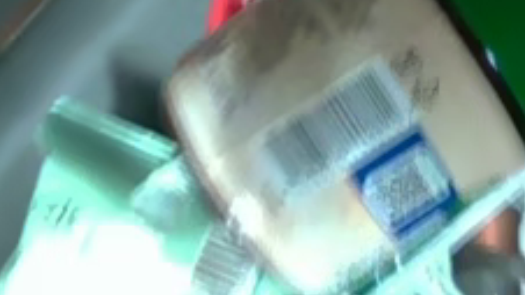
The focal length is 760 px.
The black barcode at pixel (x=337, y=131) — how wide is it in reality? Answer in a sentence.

The physical width of the black barcode at pixel (x=337, y=131) comes out to 0.013 m.

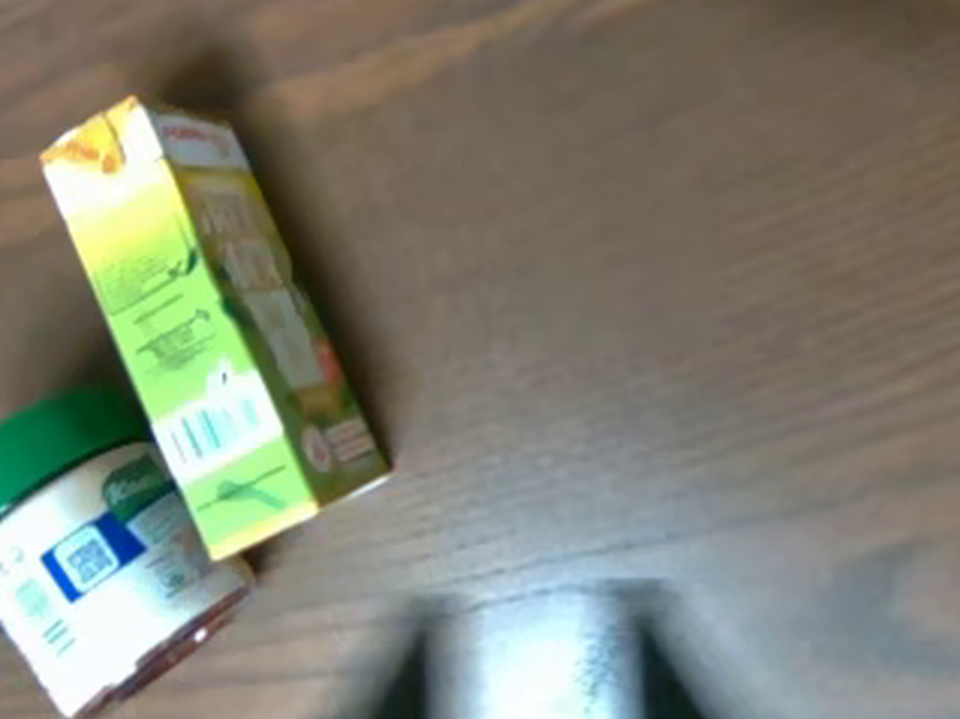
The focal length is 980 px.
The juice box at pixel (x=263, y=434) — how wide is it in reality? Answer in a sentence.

The physical width of the juice box at pixel (x=263, y=434) comes out to 0.055 m.

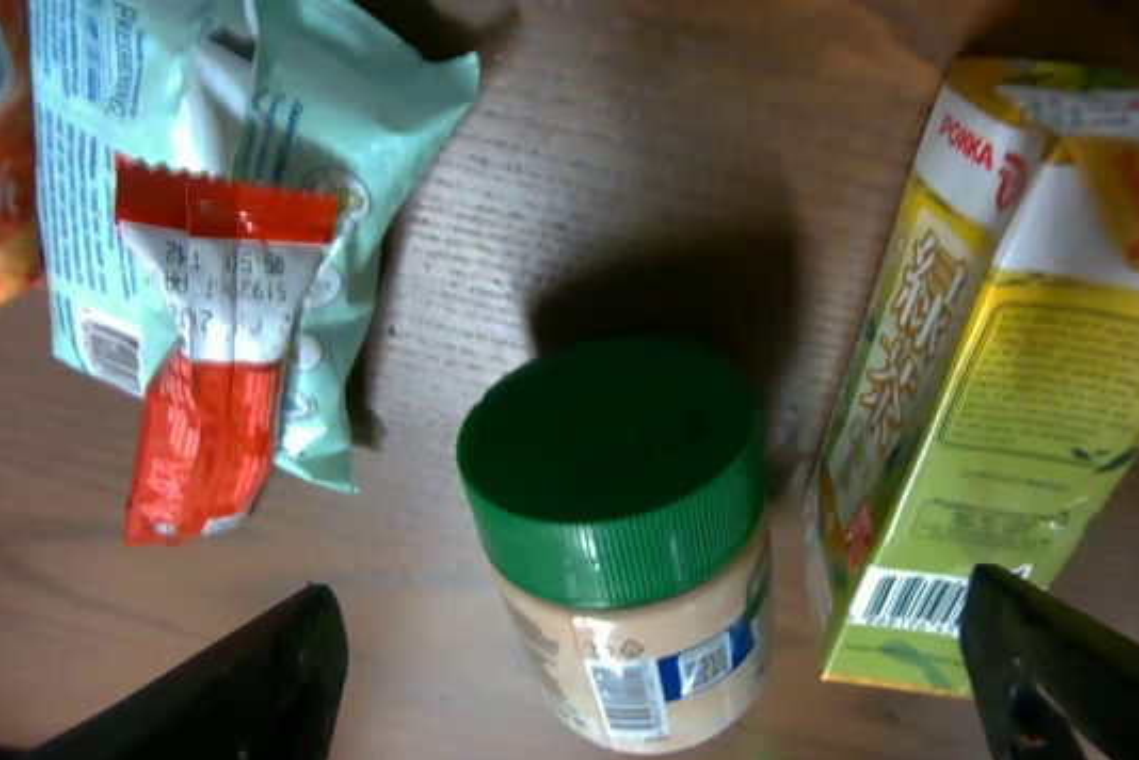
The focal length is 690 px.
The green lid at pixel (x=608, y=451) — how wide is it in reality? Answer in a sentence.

The physical width of the green lid at pixel (x=608, y=451) comes out to 0.058 m.

